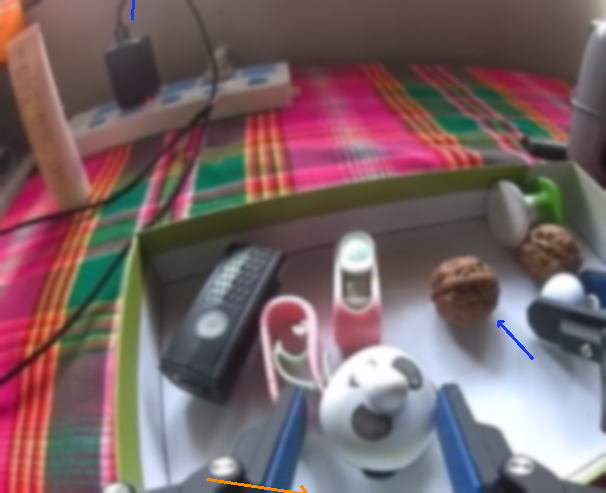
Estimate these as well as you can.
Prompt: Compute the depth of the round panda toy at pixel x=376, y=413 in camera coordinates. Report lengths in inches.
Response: 4.0 in

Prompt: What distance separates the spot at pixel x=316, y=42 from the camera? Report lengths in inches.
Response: 17.3 in

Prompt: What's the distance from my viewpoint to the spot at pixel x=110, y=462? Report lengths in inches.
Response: 4.7 in

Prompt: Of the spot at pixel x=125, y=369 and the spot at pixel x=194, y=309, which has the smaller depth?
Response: The spot at pixel x=125, y=369

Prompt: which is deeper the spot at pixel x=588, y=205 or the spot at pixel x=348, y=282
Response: The spot at pixel x=588, y=205

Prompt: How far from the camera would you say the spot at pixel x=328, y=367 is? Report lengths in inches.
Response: 5.1 in

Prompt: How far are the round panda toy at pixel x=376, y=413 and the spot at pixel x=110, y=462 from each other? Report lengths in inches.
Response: 4.4 in

